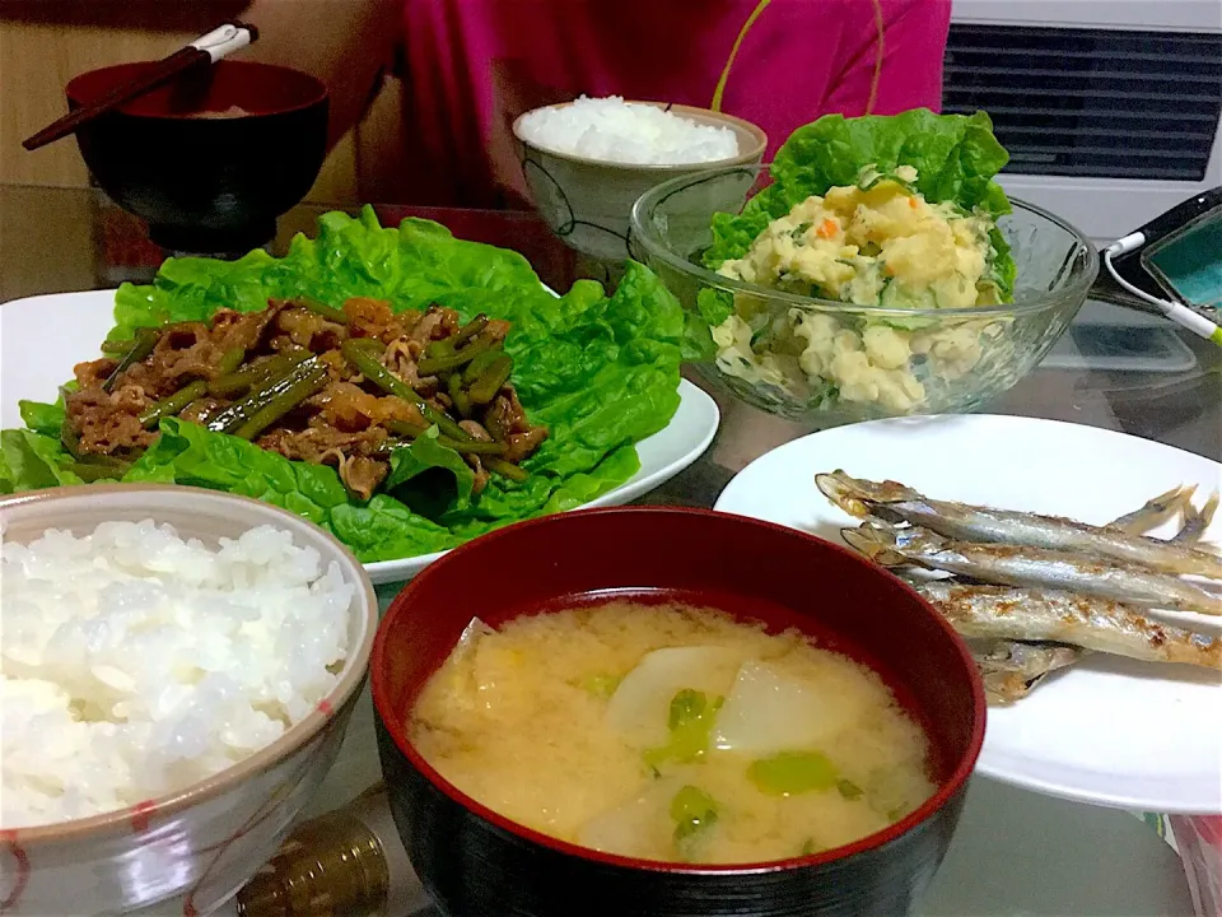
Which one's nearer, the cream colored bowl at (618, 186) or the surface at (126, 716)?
the surface at (126, 716)

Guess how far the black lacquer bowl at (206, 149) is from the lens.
71.4 cm

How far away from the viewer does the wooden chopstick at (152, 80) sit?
74.2 cm

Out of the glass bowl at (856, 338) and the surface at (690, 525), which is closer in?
the surface at (690, 525)

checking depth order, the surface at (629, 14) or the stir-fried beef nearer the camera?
the stir-fried beef

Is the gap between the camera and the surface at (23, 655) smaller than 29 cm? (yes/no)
no

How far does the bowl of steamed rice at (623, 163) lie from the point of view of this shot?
75.7 cm

